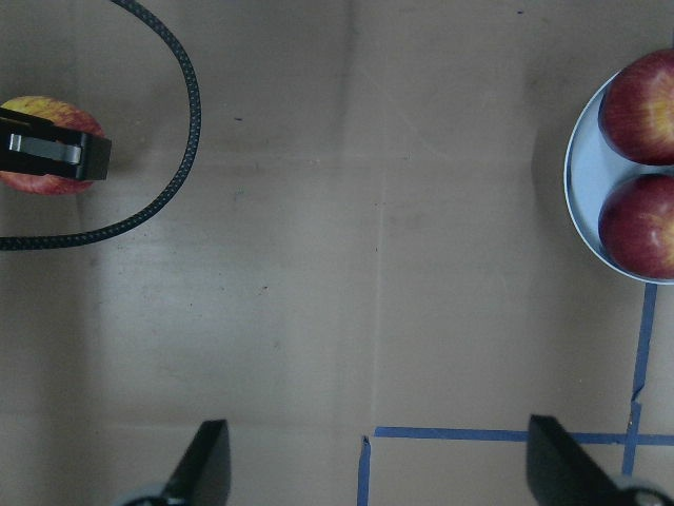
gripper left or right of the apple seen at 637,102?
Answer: left
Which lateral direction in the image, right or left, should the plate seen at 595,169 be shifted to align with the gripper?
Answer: left
